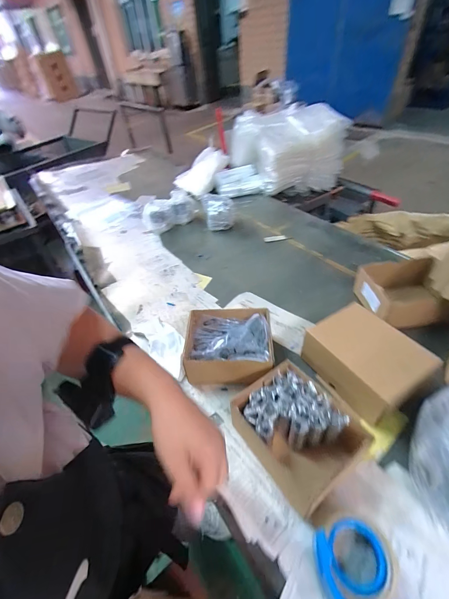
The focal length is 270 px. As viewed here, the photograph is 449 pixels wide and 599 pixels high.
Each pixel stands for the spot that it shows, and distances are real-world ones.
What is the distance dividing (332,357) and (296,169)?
0.899 m

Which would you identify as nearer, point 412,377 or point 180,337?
point 412,377

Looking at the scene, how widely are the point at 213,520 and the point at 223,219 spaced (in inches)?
42.85

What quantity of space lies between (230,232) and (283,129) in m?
0.525

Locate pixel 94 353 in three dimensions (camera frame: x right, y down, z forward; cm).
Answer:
(-15.1, 6.2, 31.8)

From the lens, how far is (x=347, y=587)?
1.093ft

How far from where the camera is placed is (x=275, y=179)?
1168mm

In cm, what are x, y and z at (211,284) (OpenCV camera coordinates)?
(-4.2, -4.7, 85.7)

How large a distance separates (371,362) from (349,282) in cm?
32.8

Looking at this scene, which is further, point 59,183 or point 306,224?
point 59,183

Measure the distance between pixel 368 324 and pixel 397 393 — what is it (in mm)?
136

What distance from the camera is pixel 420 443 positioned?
42.8 centimetres

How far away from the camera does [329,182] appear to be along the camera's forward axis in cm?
120.2

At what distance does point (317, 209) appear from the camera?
4.126ft

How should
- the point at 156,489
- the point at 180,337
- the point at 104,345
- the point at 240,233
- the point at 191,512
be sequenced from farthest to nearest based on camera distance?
the point at 240,233 → the point at 180,337 → the point at 156,489 → the point at 104,345 → the point at 191,512

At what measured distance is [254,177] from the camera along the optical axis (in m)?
1.284

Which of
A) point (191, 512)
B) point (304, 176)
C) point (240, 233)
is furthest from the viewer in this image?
point (304, 176)

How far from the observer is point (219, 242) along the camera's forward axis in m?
1.004

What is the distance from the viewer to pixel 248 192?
4.022 feet

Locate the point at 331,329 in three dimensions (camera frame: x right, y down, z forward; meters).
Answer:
(0.218, 0.062, 0.555)

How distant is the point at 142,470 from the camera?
51.4 cm

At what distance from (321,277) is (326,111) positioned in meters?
0.728

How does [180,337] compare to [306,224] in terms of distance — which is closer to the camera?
[180,337]
